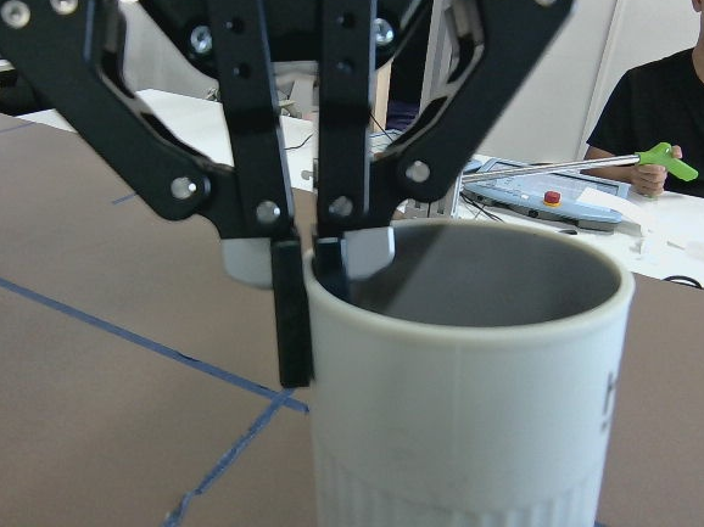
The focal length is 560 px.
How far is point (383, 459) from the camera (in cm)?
12.1
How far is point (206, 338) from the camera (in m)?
0.52
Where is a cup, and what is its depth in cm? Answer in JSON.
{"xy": [465, 369], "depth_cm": 10.8}
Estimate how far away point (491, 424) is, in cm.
11.1
